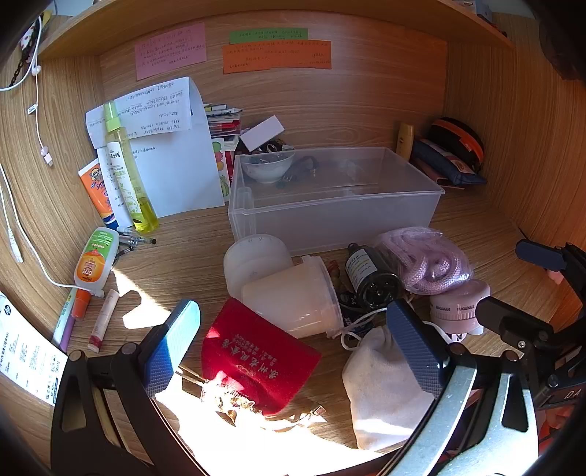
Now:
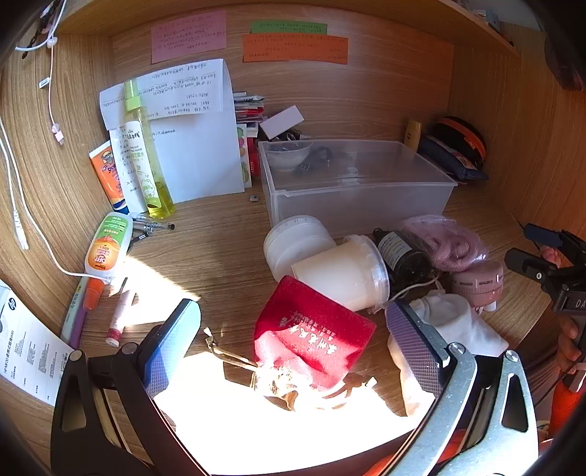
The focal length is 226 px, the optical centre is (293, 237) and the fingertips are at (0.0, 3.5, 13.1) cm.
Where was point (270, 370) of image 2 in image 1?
[216, 387]
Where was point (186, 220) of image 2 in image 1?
[167, 234]
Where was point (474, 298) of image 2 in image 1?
[452, 325]
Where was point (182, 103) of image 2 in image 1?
[156, 122]
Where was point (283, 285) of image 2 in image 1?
[227, 307]
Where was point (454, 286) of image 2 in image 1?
[432, 309]
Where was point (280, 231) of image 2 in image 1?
[234, 251]
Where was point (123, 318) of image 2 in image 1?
[103, 327]
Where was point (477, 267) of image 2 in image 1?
[458, 289]
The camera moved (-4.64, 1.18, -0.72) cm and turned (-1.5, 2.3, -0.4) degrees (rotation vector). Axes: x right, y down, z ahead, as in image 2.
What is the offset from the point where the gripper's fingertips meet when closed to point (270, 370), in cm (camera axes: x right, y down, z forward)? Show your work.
In image 1: (216, 387)
Lens distortion: too large to triangulate
Estimated depth ~ 14.1 cm
Right of the camera ~ -1.6 cm
Down from the camera ~ 9.6 cm
From the fingertips = (right, down, depth) - fingertips = (-1.6, 9.6, 14.1) - (0.0, 3.5, 13.1) = (-1.6, 6.1, 1.0) cm
Would closing now pinch that exact spot? no
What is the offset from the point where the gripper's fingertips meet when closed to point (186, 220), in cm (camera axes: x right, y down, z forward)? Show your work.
In image 1: (167, 234)
Lens distortion: too large to triangulate
Estimated depth ~ 30.6 cm
Right of the camera ~ -15.7 cm
Down from the camera ~ -2.5 cm
From the fingertips = (right, down, depth) - fingertips = (-15.7, -2.5, 30.6) - (0.0, 3.5, 13.1) = (-15.7, -6.0, 17.5) cm
Would closing now pinch that exact spot? no
